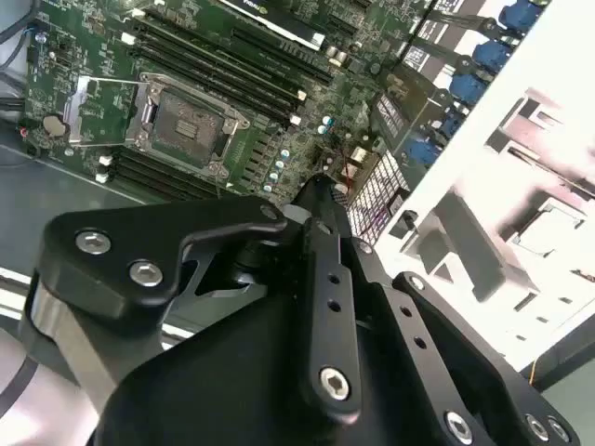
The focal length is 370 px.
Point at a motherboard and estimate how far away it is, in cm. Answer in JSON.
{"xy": [162, 99], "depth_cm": 32.8}
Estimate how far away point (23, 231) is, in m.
0.287
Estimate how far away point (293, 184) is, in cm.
37.2
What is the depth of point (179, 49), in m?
0.306
